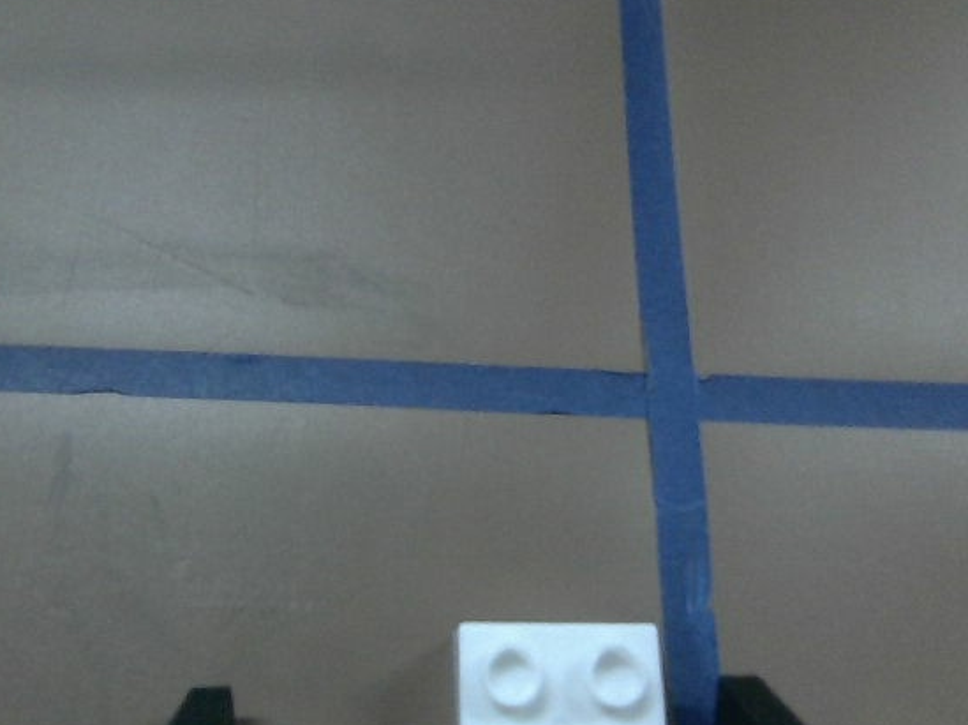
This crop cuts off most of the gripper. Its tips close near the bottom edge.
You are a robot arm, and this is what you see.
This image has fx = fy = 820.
Distance from the fingertips to the white block: 3.6 centimeters.
